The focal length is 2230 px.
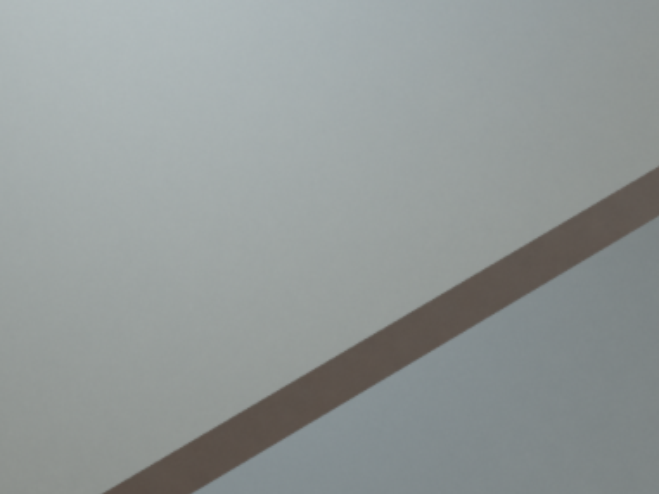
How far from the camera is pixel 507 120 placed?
24.2cm

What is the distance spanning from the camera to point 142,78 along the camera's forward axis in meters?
0.246

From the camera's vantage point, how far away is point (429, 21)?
24.8 cm

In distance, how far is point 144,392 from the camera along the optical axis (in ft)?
0.760

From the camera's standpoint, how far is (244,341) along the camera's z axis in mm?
233

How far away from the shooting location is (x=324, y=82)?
9.65 inches

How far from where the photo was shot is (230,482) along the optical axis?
1.295ft
